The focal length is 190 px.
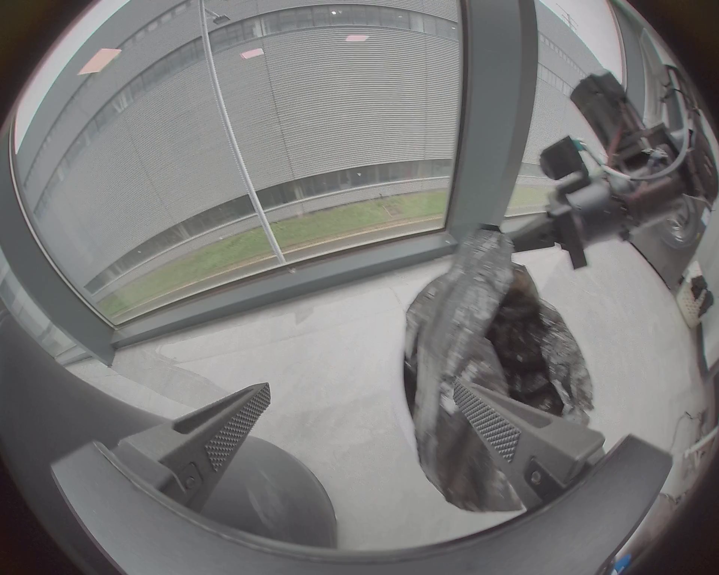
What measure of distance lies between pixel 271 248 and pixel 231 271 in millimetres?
142

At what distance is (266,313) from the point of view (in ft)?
1.635

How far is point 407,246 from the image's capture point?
55.7 centimetres

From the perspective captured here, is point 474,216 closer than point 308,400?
No

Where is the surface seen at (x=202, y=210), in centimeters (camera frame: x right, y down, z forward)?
(-37.3, -18.6, 36.2)

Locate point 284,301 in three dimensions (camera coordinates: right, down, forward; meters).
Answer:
(-0.210, 0.036, 0.517)

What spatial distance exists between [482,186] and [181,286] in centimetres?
88.7

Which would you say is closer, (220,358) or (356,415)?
(356,415)

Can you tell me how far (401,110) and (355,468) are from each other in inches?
28.50

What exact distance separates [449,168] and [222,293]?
0.740 meters

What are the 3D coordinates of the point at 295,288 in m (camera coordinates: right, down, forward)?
(-0.173, -0.001, 0.502)

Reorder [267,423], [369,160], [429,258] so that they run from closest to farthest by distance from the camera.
[267,423] < [369,160] < [429,258]

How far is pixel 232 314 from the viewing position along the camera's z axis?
0.499 metres

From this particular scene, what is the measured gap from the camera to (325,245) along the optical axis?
1.770 ft

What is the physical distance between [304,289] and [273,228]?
179 mm

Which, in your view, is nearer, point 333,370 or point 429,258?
point 333,370

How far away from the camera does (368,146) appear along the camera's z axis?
0.380m

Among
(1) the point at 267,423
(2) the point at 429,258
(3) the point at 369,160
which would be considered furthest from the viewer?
(2) the point at 429,258

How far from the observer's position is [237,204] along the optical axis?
1.266 ft

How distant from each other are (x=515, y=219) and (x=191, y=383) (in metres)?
1.231

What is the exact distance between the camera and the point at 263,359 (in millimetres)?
414

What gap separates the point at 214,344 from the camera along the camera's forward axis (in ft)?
1.456

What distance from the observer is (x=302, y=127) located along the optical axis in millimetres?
316
